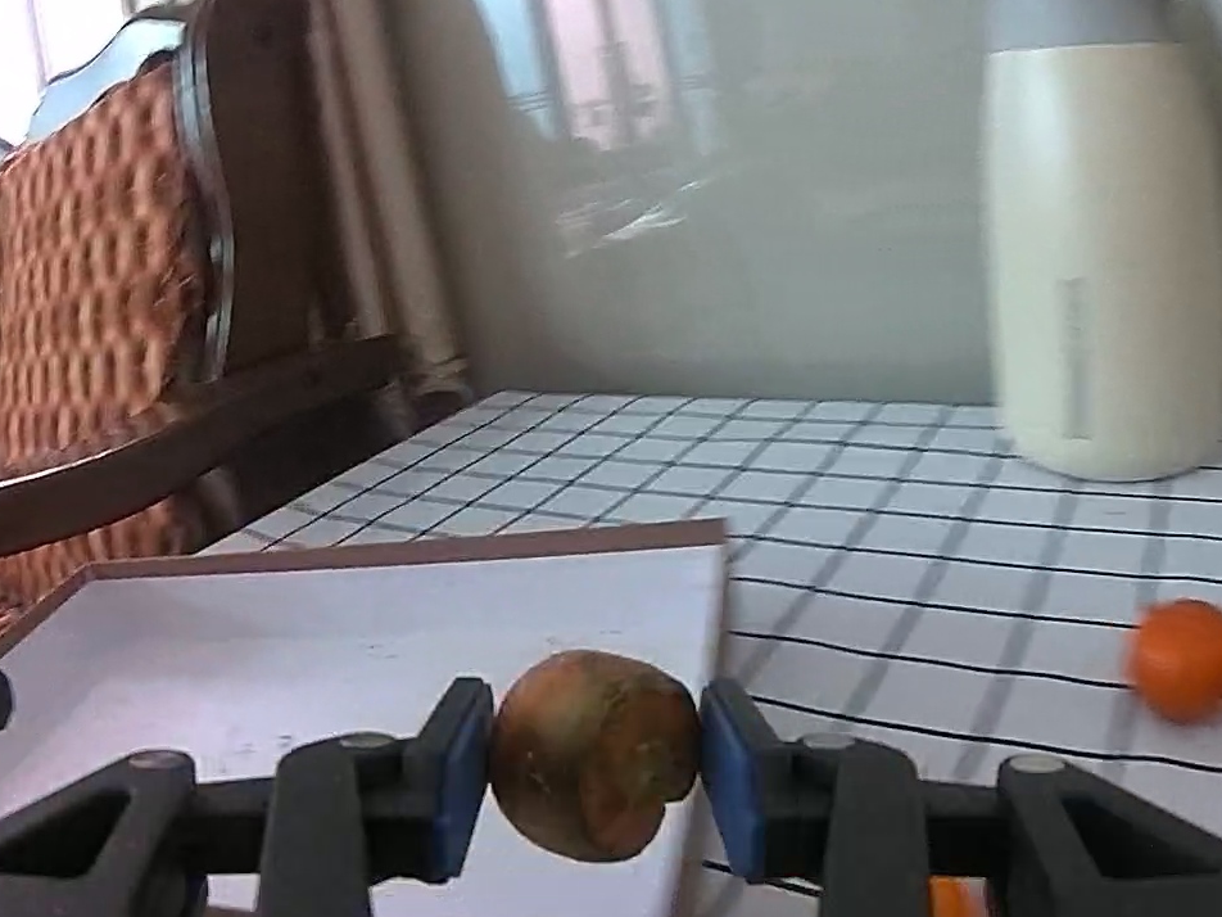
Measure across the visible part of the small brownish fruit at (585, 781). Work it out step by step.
Actual size ≈ 2.8 cm
Endpoints: (565, 855), (622, 656)
Size in pixels = √((622 − 565)² + (855 − 656)²) = 207 px
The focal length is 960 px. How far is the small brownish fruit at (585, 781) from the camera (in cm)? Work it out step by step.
Distance from the camera = focal length × actual size / size in pixels = 960 × 2.8 / 207 = 13.0 cm
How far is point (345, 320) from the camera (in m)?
0.816
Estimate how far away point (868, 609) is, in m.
0.378
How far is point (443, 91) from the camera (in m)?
0.752
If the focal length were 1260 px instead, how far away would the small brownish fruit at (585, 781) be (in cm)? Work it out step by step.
Distance from the camera = focal length × actual size / size in pixels = 1260 × 2.8 / 207 = 17.0 cm
